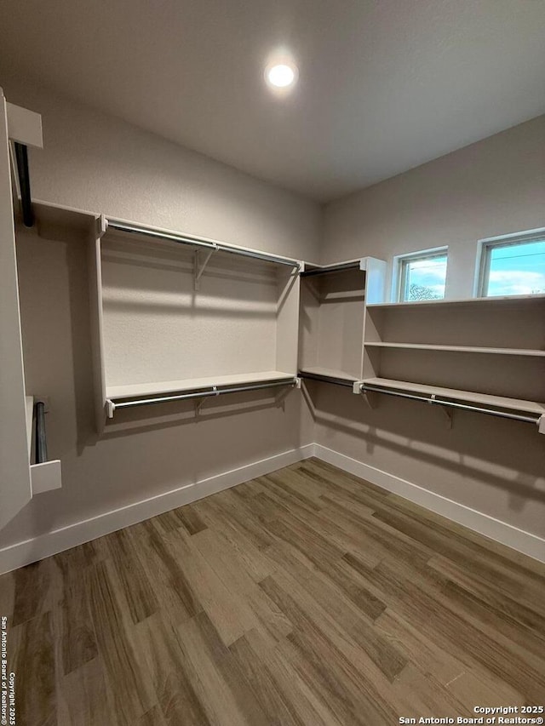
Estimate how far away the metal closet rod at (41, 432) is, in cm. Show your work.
Edge pixels: (39, 400), (41, 463)
True size ≈ 26.0 cm
Size in the image = sqrt((41 - 39)^2 + (463 - 400)^2) = 63 px
Focal length ≈ 300 px
Depth = focal length * true size / size in the image = 300 * 26.0 / 63 = 123.8 cm
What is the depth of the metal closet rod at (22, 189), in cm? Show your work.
Edge pixels: (20, 143), (28, 227)
True size ≈ 35.9 cm
Size in the image = sqrt((28 - 20)^2 + (227 - 143)^2) = 84 px
Depth = focal length * true size / size in the image = 300 * 35.9 / 84 = 128.2 cm
